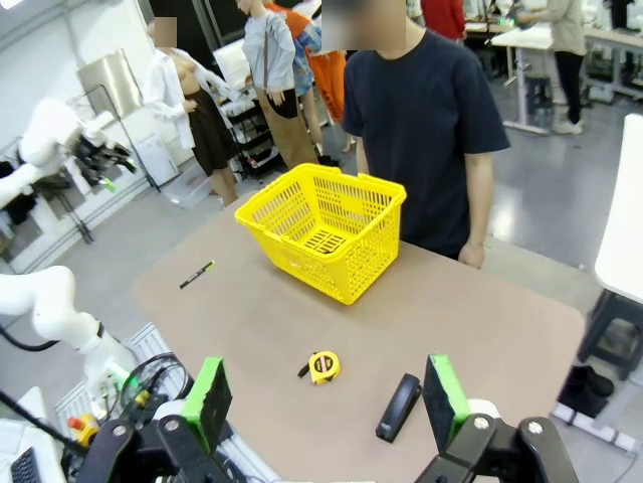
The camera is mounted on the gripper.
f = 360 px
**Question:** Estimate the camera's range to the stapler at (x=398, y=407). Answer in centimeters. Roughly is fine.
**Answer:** 55 centimeters.

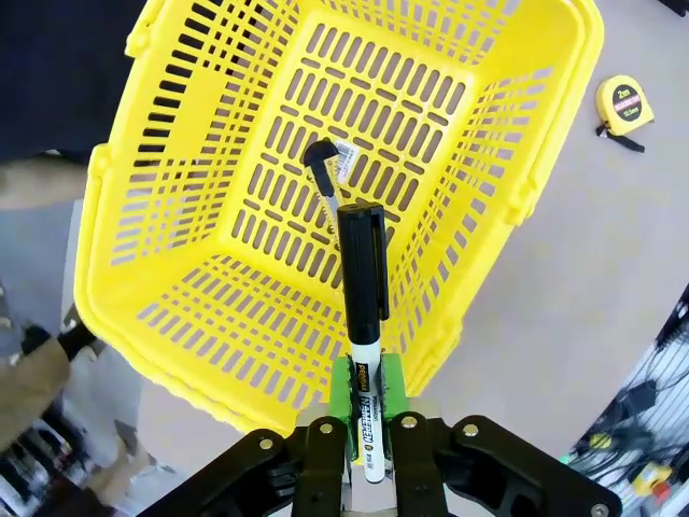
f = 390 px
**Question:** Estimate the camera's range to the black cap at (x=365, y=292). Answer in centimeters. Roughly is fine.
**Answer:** 13 centimeters.

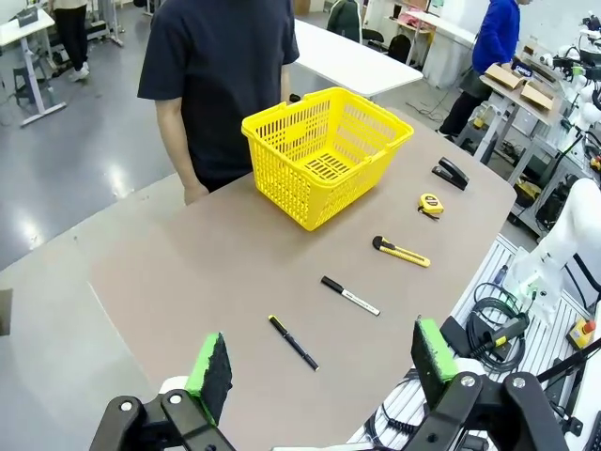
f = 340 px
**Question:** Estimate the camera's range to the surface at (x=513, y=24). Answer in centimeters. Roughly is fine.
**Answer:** 168 centimeters.

